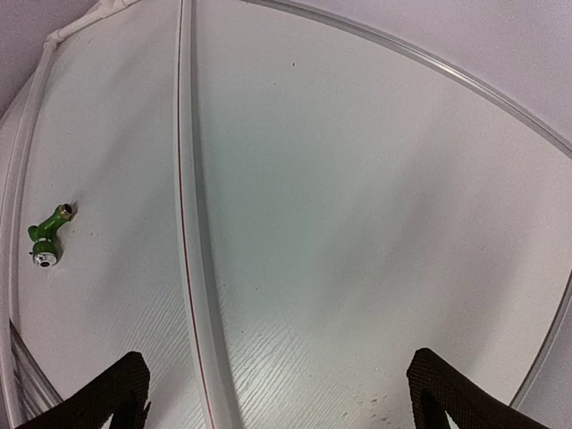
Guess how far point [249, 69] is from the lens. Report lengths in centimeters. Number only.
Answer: 40.8
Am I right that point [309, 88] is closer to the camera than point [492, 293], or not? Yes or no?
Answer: no
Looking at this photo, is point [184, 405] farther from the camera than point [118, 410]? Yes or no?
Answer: yes
